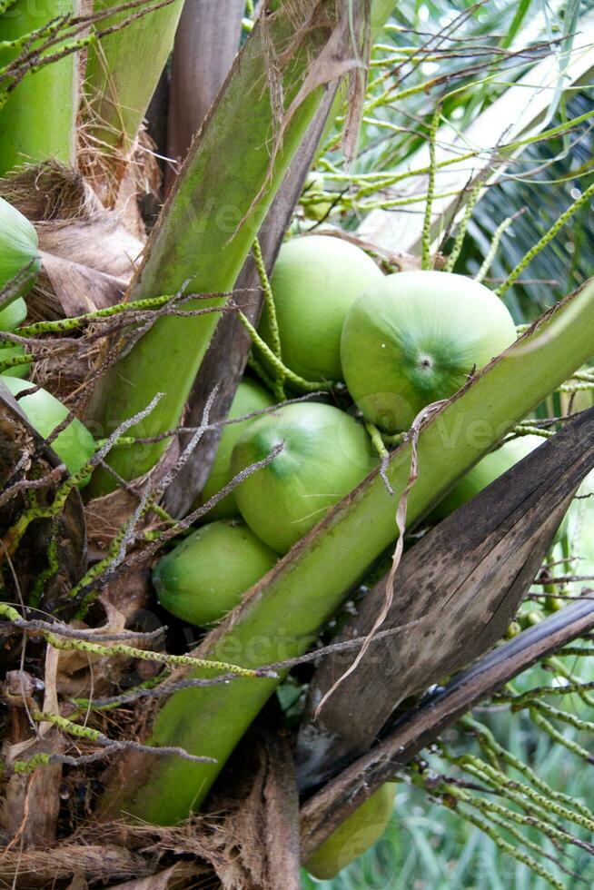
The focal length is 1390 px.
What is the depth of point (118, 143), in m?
1.591
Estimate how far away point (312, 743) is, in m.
1.536
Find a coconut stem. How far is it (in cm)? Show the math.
Location: (430, 190)
Edge pixels: (424, 268), (439, 103)
Size in the image = sqrt((439 - 424)^2 + (268 - 103)^2) = 166 px
Real size: about 18.2 cm
Depth = focal length * real size / size in the image = 1390 * 18.2 / 166 = 152.4 cm
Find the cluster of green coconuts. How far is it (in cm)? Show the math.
Location: (320, 437)
Edge pixels: (170, 611), (442, 273)
Size in the image = sqrt((442 - 170)^2 + (611 - 273)^2) = 434 px
Real size: about 45.4 cm
Depth = focal length * real size / size in the image = 1390 * 45.4 / 434 = 145.4 cm
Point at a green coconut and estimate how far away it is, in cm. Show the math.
Location: (419, 342)
Edge pixels: (350, 390), (493, 293)
Size in the image = sqrt((493 - 350)^2 + (390 - 293)^2) = 173 px
Real size: about 17.6 cm
Depth = focal length * real size / size in the image = 1390 * 17.6 / 173 = 141.4 cm
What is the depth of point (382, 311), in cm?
141.9
